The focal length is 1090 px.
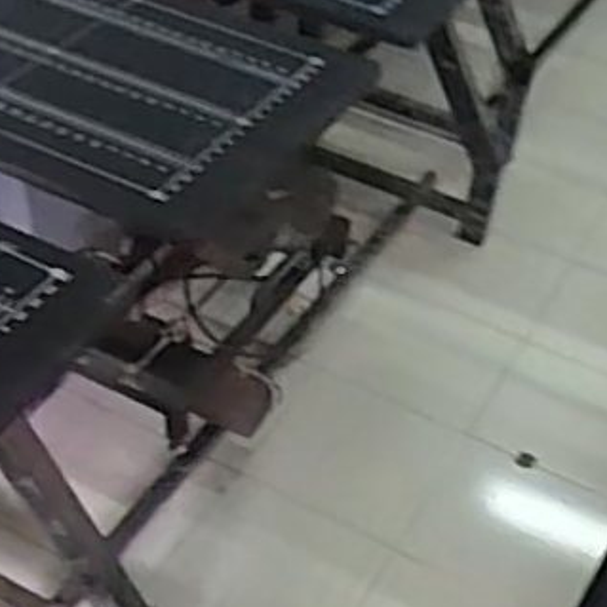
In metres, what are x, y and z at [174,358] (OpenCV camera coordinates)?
(-0.206, 0.089, 1.737)

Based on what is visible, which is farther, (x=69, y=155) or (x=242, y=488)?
(x=242, y=488)

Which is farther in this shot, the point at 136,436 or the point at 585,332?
the point at 585,332

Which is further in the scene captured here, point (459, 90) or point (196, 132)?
point (459, 90)

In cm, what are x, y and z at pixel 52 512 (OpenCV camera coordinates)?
(-31.0, 25.9, 133.8)

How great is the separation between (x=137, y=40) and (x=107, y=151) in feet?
0.816

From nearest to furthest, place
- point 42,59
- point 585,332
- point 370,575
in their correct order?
point 42,59 < point 370,575 < point 585,332

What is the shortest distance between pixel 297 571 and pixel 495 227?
1.103 meters

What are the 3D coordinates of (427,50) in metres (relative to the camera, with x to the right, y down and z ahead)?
(0.256, -0.523, 2.290)

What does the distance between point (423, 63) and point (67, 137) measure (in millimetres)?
1374

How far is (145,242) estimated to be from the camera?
5.799 feet

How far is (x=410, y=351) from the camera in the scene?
213.9 centimetres

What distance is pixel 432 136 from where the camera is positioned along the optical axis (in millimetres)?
2589

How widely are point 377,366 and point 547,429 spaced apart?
343 millimetres

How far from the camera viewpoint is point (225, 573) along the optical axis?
5.565 ft

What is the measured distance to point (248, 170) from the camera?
1.711m

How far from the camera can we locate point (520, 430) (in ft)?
6.612

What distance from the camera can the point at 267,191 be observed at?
175.6 centimetres

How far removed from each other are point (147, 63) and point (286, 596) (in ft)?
2.796

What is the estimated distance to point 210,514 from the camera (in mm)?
1770

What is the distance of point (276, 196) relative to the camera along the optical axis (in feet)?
5.832

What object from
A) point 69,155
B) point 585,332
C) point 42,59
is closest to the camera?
point 69,155

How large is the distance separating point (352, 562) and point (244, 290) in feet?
1.616
